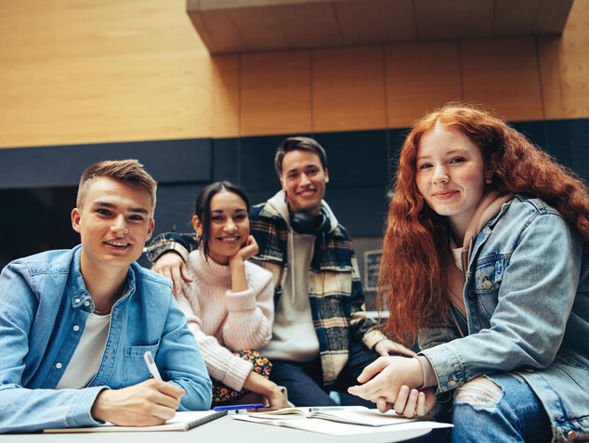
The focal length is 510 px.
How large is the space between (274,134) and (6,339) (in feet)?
10.7

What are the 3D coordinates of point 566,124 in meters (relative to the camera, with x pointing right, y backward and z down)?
(2.08, -3.96, -0.74)

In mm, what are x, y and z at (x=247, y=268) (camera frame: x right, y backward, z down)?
(-190, -2048, 192)

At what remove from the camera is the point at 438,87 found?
4.14 meters

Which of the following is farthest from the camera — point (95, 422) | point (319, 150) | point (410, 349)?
point (319, 150)

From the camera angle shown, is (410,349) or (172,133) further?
(172,133)

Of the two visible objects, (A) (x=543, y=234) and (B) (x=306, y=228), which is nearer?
(A) (x=543, y=234)

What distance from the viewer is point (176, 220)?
405cm

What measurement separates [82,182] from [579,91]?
3.94 meters

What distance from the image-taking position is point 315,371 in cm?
207

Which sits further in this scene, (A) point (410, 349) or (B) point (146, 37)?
(B) point (146, 37)

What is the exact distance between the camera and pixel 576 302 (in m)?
1.20

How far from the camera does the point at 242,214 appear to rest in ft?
6.81

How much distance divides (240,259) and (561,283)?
45.3 inches

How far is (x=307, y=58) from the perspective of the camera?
4.27 m

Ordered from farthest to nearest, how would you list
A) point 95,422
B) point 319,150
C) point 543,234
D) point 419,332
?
point 319,150 → point 419,332 → point 543,234 → point 95,422

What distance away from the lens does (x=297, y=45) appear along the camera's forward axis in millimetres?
4228

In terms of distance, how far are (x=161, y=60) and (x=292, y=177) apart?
2.66 m

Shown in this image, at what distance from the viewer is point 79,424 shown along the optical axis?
0.96 m

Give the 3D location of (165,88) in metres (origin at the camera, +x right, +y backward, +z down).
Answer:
(-1.10, -4.36, -1.14)

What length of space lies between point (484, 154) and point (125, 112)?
3599mm

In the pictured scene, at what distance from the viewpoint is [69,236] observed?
159 inches

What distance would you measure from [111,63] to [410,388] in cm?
421
